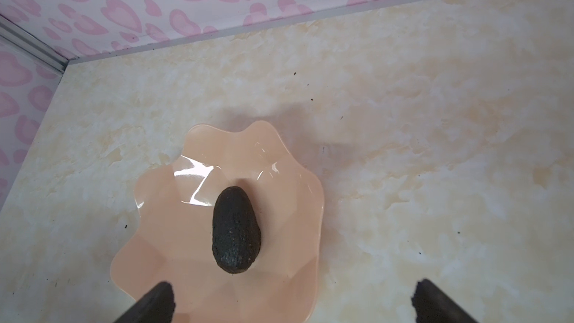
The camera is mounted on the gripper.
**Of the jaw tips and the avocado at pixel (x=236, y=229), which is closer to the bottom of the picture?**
The jaw tips are closer to the bottom edge than the avocado at pixel (x=236, y=229).

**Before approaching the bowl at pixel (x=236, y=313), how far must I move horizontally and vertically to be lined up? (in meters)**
0.058 m to the left and 0.179 m down to line up with the bowl at pixel (x=236, y=313).

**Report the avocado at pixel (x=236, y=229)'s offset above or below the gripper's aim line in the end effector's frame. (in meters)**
The TCP, moving up or down in the gripper frame to center on the avocado at pixel (x=236, y=229), needs to go 0.101 m down.

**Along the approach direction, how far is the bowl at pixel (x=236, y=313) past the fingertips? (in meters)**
0.106 m in the pointing direction.

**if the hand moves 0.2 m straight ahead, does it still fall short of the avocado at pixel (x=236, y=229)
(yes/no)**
No

